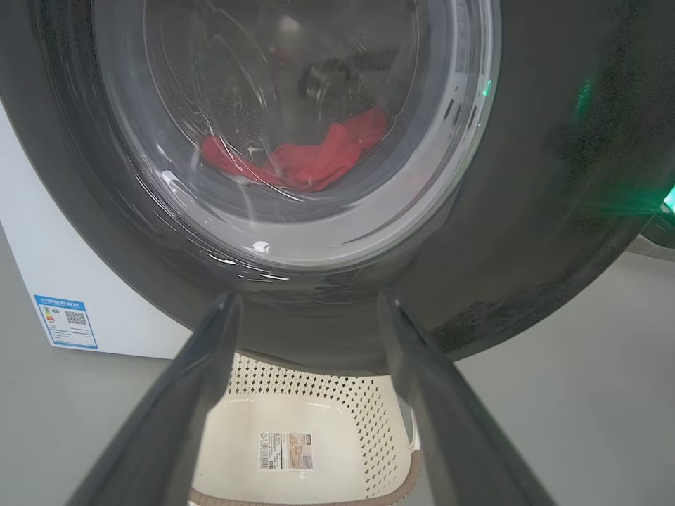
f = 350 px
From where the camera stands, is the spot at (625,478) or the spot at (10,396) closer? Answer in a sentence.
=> Between the spot at (625,478) and the spot at (10,396), the lens is nearest to the spot at (10,396).
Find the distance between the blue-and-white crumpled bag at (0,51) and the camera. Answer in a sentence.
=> No blue-and-white crumpled bag in view, so I can't say.
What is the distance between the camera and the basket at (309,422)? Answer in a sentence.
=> Along the camera's viewing axis, the basket at (309,422) is 51.8 centimetres out.
